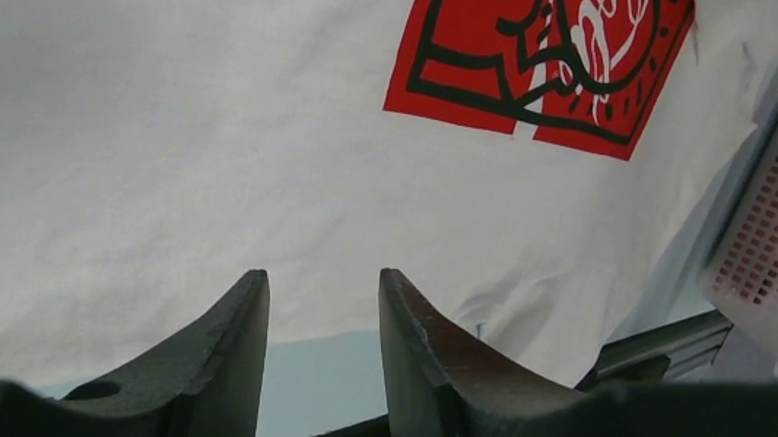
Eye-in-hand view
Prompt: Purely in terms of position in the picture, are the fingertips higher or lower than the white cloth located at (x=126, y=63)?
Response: lower

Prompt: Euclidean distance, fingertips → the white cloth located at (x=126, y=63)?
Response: 102 mm

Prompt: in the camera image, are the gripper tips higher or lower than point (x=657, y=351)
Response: higher

